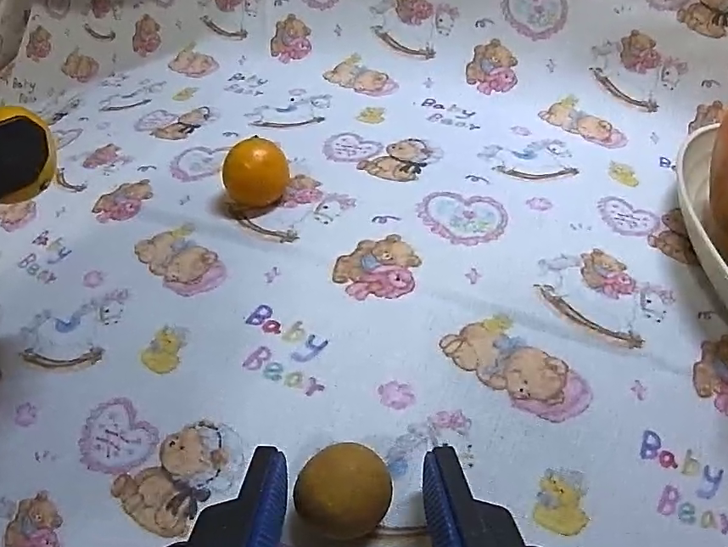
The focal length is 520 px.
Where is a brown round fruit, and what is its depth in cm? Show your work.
Location: (344, 489)
Edge pixels: (322, 534), (366, 445)
Size in the image = √((366 − 322)² + (534 − 445)²) = 99 px
True size ≈ 2.4 cm
Distance = focal length × true size / size in the image = 520 × 2.4 / 99 = 12.6 cm
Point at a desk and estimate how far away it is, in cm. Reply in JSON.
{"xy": [440, 262], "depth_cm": 18.6}
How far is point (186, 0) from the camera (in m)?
0.310
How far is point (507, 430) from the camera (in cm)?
14.3
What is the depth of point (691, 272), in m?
0.177
